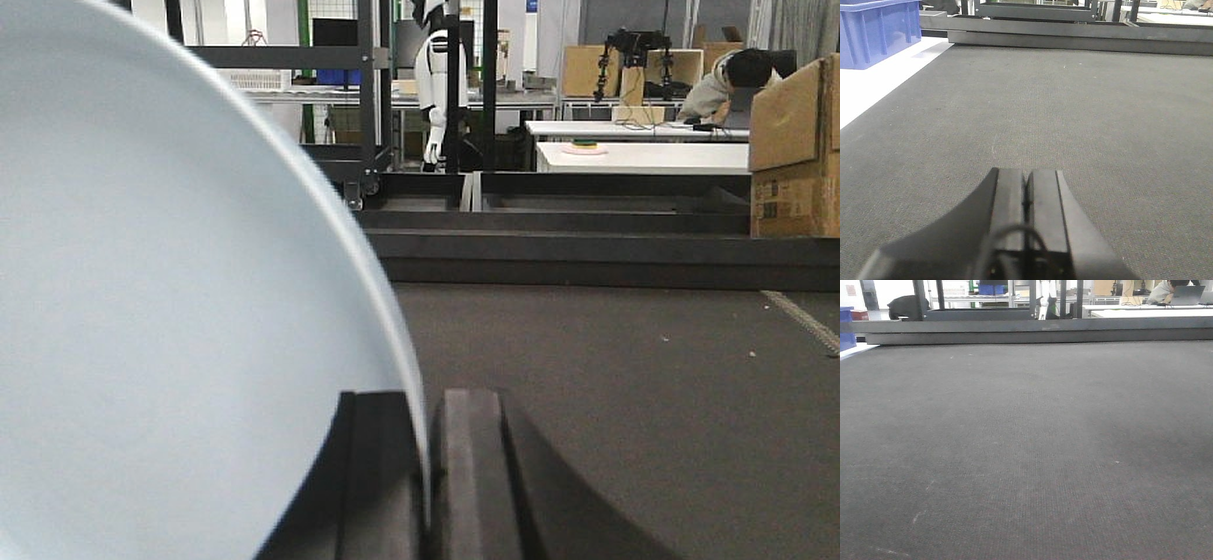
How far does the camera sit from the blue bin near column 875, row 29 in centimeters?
around 83.6 cm
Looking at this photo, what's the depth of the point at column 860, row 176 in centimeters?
around 33.7 cm
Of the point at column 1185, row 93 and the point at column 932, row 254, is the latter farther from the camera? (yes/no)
no
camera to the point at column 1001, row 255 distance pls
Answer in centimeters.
around 6.6 cm
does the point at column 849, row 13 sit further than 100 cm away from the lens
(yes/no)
no
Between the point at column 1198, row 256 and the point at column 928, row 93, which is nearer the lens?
the point at column 1198, row 256
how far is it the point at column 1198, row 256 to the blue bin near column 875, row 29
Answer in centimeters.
around 90.4 cm
